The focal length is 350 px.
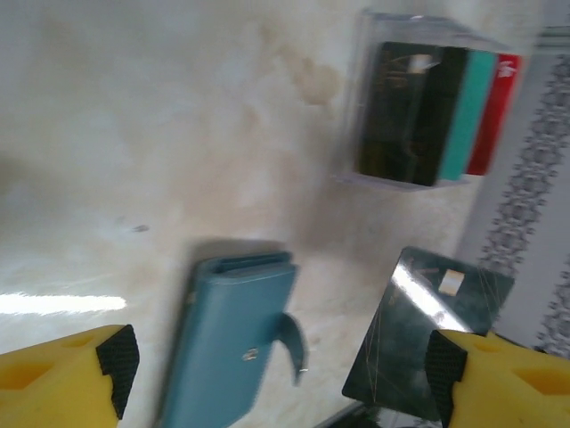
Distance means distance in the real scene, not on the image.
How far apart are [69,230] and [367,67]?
200mm

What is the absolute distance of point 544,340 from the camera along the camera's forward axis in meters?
0.620

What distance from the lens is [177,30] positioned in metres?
0.127

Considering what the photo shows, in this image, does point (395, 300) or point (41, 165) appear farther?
point (395, 300)

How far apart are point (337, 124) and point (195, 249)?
0.405 feet

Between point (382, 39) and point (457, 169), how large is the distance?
0.350ft

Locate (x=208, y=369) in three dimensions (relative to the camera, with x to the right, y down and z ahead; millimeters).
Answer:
(-35, 76, 173)

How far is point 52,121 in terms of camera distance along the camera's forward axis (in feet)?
0.348

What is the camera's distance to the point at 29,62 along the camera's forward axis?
98 mm

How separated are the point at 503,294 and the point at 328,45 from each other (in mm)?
156

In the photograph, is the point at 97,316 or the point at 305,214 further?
the point at 305,214

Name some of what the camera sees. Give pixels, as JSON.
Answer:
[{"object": "held dark card", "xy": [426, 332]}]

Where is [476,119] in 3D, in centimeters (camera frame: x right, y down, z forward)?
(13.8, -6.8, 24.3)

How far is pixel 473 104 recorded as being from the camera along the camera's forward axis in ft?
0.780

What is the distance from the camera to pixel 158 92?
12.9 cm

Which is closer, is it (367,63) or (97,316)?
(97,316)

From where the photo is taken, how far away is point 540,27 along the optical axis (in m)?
0.661

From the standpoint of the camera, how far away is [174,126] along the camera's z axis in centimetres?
13.8
